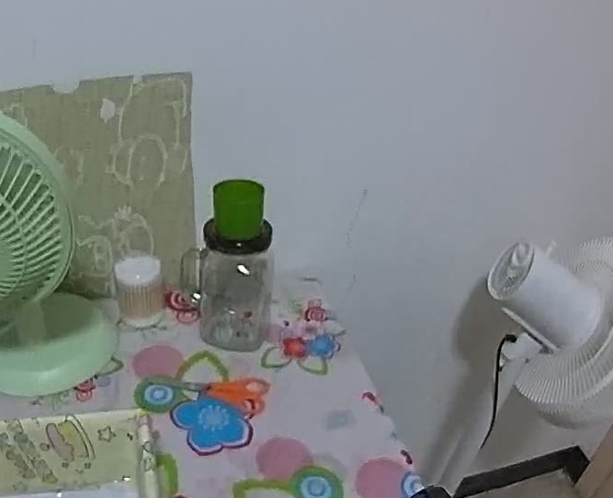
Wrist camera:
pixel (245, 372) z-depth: 60.9 cm
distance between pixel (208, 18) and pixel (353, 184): 29.3 cm
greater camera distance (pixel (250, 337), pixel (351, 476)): pixel (250, 337)
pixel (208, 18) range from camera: 59.4 cm
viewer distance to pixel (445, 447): 115.1 cm
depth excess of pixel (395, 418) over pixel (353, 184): 27.7 cm
